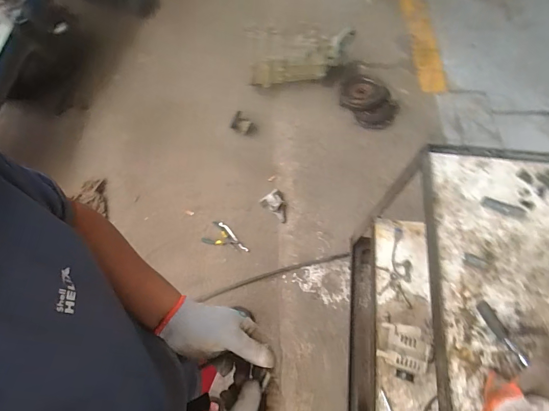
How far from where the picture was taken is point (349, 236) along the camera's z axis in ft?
4.854

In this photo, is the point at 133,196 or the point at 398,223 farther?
the point at 133,196

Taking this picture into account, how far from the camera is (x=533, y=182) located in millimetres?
698

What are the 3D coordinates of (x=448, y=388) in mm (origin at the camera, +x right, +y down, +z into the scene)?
(293, 309, 572)

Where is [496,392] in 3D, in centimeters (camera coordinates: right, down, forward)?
(34.8, 29.5, 53.3)

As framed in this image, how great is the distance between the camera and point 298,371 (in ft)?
4.299

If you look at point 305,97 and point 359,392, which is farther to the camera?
point 305,97

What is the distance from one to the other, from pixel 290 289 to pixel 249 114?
0.954 meters

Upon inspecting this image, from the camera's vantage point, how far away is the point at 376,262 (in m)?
1.071

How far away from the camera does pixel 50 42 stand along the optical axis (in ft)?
5.523

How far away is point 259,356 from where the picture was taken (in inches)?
17.38

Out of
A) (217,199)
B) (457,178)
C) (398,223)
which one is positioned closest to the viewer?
(457,178)

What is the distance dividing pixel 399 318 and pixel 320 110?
1.081 meters

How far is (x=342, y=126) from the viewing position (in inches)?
67.01

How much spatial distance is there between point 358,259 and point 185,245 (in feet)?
2.569

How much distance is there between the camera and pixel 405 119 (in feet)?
5.513

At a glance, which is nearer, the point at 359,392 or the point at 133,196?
the point at 359,392

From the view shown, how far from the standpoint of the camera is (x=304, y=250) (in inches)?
59.46

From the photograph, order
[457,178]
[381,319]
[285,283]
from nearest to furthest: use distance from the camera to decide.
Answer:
[457,178] < [381,319] < [285,283]

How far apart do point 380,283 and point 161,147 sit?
1369 millimetres

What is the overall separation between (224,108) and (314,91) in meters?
0.513

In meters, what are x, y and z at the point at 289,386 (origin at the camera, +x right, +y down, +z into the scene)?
(0.058, 0.694, 1.305)

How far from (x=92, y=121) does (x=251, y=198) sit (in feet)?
3.273
